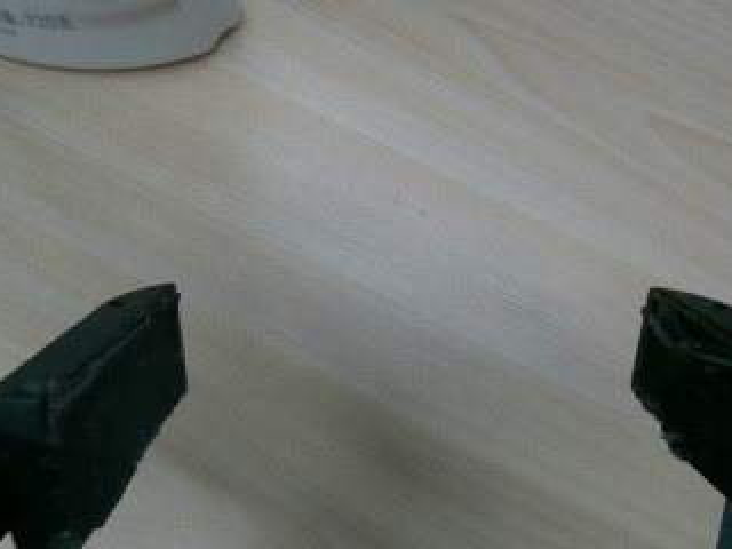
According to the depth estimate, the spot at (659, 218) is 18.2 cm from the camera.
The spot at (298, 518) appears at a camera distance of 13.6 cm.
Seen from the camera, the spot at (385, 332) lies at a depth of 15.6 cm.
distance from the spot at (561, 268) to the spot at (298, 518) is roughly 11.5 cm
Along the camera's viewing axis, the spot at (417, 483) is 14.3 cm out.
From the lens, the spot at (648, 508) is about 14.8 cm away.
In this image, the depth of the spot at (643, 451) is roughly 15.4 cm.
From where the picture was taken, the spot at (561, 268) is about 17.1 cm away.
